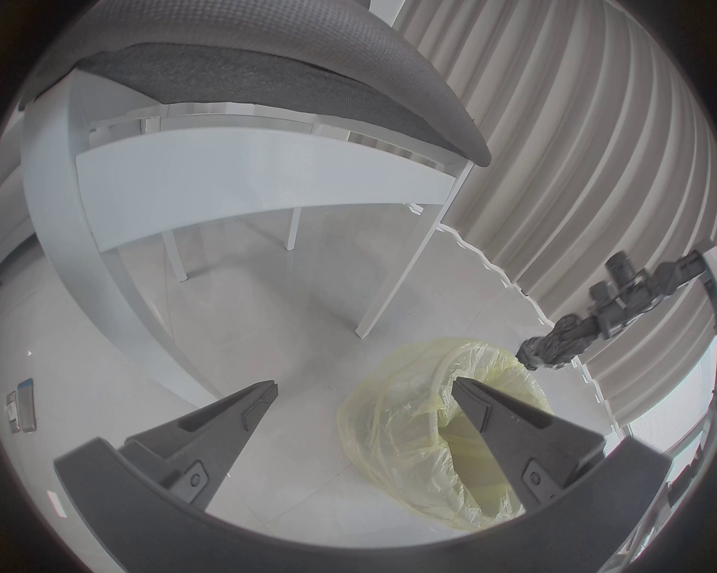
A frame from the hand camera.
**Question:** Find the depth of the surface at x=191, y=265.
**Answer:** 0.440 m.

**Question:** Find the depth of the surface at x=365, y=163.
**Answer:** 0.107 m.

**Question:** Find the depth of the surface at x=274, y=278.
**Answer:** 0.515 m.

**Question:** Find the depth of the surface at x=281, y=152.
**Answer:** 0.070 m.

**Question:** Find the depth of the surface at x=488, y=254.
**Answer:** 1.160 m.

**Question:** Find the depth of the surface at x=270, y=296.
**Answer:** 0.473 m.

